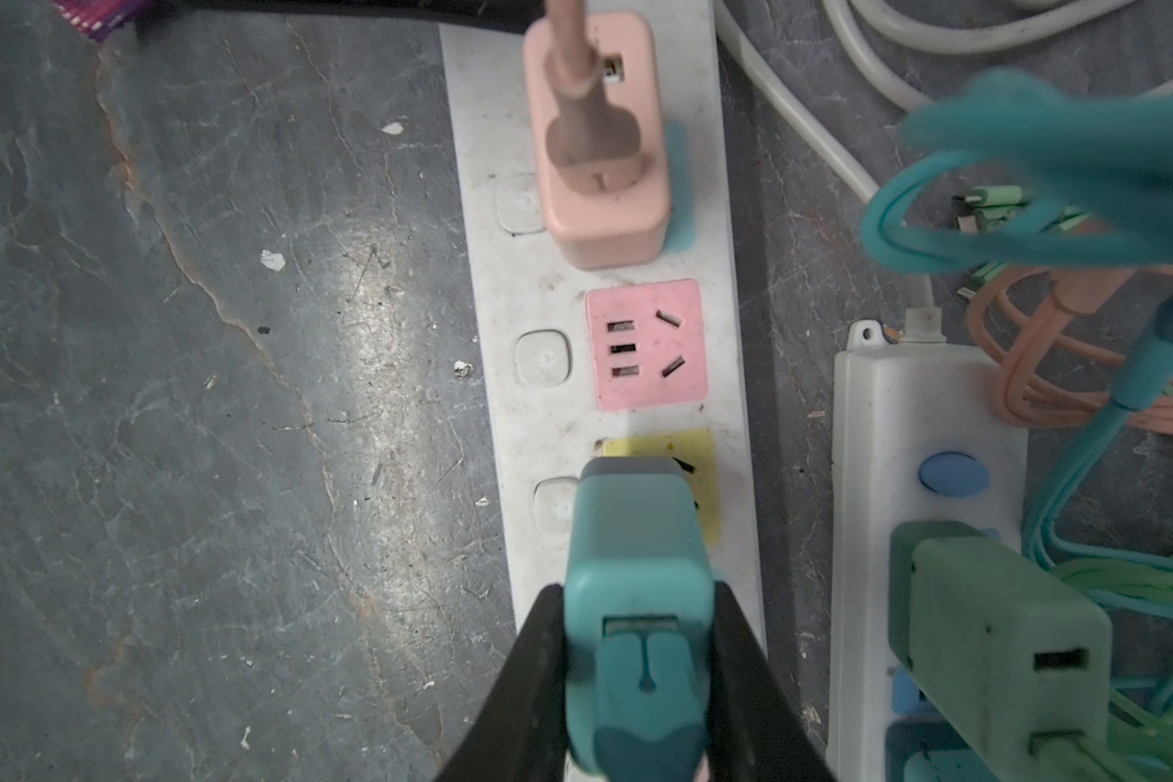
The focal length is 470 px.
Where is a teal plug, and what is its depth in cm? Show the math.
Pixel: (637, 568)
Endpoints: (565, 622), (712, 622)
Apparent size = 712 - 565 = 147 px
Physical size ≈ 2.5 cm
Distance = focal length · physical size / apparent size = 470 · 2.5 / 147 = 8.0 cm
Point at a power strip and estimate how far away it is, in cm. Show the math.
Pixel: (572, 406)
Endpoints: (478, 325), (736, 299)
Apparent size = √((736 - 478)² + (325 - 299)²) = 259 px
Physical size ≈ 7.7 cm
Distance = focal length · physical size / apparent size = 470 · 7.7 / 259 = 14.0 cm
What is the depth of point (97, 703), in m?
0.170
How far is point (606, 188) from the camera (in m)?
0.094
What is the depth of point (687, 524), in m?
0.092
